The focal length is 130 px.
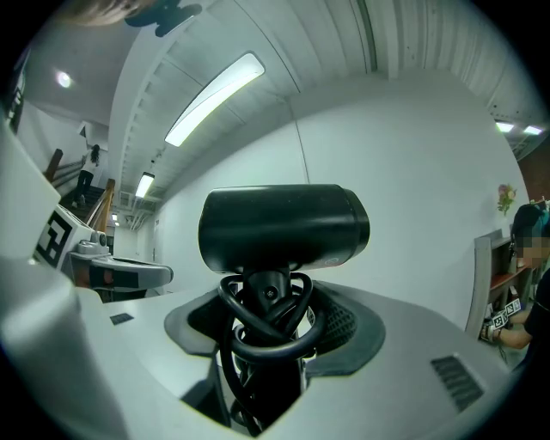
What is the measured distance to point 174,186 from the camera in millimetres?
2246

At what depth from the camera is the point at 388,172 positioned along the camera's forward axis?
1.957 ft

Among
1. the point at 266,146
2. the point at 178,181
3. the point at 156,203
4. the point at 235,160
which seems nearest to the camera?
the point at 266,146

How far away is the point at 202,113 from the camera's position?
0.830 meters

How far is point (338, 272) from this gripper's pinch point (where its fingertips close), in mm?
717

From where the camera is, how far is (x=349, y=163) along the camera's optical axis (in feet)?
2.386

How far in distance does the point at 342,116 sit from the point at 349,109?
98 mm

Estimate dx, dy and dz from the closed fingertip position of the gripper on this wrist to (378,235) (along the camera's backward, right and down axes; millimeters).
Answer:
(-483, 573, 42)

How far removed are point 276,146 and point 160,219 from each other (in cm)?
302.5

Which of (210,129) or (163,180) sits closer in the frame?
(210,129)

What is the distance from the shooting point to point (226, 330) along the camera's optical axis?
3.06 inches

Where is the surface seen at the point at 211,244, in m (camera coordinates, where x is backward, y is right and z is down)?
(-0.085, -0.043, 0.019)

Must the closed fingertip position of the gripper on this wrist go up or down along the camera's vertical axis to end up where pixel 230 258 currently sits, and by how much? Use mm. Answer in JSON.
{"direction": "up", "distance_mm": 24}

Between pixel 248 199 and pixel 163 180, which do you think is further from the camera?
pixel 163 180

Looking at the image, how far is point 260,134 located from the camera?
1.188 metres

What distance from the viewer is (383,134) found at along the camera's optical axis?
0.624 m

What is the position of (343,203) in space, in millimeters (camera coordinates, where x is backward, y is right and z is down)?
(-95, 55, -11)

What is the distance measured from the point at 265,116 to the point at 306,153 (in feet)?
2.545

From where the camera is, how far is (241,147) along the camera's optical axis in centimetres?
130.0

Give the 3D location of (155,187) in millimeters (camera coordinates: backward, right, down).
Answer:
(-2399, -2775, -701)

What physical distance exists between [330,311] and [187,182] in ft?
7.897

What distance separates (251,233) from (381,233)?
778 mm

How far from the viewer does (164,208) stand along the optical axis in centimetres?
235.2

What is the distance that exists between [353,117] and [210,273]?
6.187 feet

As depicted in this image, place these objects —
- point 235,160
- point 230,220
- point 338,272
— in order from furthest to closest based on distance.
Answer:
1. point 235,160
2. point 338,272
3. point 230,220

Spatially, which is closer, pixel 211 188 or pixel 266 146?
pixel 266 146

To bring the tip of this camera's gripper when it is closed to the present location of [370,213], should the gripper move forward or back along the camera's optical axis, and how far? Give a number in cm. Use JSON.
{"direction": "forward", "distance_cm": 52.2}
